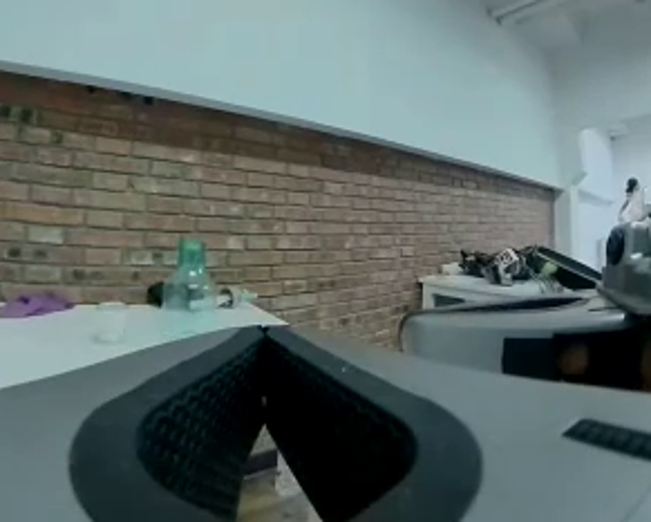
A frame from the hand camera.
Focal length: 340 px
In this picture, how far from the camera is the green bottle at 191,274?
29.7 inches
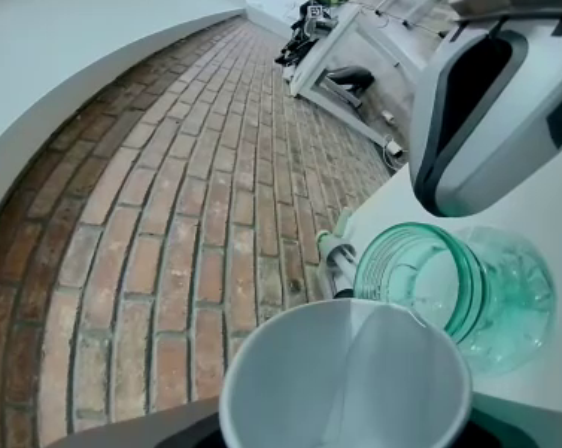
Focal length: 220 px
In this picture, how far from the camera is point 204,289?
15.8 inches
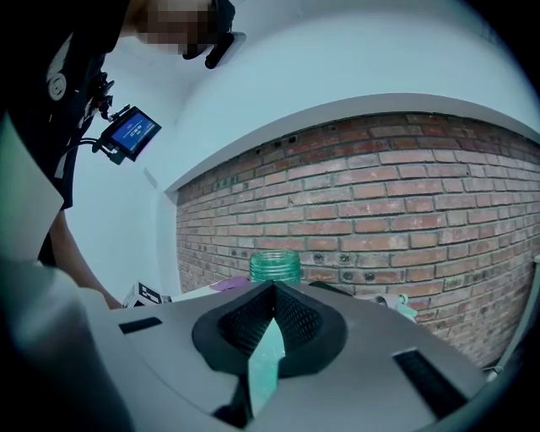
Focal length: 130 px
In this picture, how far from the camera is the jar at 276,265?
5.5 inches
